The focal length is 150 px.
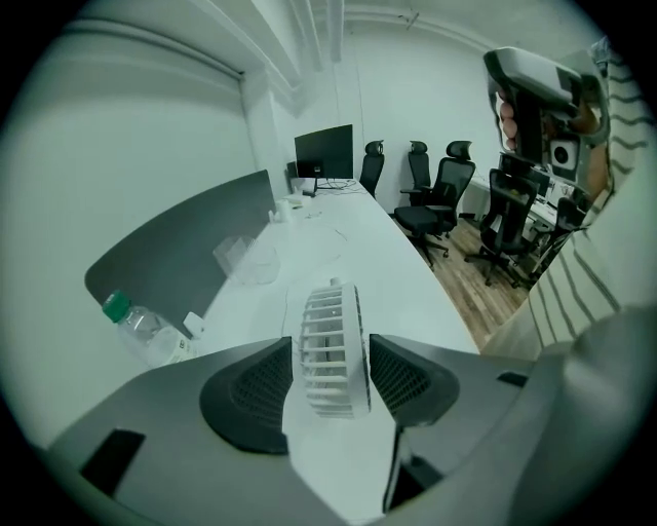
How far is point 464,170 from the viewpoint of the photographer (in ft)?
3.15

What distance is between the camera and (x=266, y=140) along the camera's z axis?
2.917ft

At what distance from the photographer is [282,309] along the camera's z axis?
317mm

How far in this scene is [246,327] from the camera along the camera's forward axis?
0.935 ft

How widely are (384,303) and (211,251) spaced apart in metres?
0.43

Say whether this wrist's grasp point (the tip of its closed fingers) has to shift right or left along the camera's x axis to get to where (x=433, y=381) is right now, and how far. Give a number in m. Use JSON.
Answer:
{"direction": "right", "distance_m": 0.029}

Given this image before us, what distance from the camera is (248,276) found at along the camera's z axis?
0.38m

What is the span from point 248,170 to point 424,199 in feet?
5.63

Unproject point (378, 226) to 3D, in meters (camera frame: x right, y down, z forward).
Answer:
(0.186, -0.135, 0.589)

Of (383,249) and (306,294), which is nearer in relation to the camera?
(306,294)

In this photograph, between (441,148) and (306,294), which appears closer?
(306,294)

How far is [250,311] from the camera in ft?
1.04

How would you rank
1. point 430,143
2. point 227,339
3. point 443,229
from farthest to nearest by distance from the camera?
1. point 430,143
2. point 443,229
3. point 227,339

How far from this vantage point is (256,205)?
0.58m

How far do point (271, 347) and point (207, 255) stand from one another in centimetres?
38.1

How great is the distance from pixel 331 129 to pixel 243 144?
1.963 feet

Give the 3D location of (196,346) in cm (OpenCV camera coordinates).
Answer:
(-28.5, 18.3, 24.2)

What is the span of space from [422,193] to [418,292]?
162.3 centimetres

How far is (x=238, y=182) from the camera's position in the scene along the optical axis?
452mm

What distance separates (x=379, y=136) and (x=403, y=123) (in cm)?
38.3

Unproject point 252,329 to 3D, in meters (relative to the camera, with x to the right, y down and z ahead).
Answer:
(-0.161, 0.140, 0.282)

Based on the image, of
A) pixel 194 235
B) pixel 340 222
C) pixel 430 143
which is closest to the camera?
pixel 194 235

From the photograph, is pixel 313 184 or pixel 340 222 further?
pixel 313 184

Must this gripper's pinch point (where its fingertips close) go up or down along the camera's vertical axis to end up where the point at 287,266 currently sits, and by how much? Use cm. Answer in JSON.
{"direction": "up", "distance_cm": 3.6}

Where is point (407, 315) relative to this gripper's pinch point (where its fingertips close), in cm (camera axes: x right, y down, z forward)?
(14.1, 5.5, 16.7)

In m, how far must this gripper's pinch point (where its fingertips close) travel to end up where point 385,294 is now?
0.24

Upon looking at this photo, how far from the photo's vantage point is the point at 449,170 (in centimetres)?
112.6
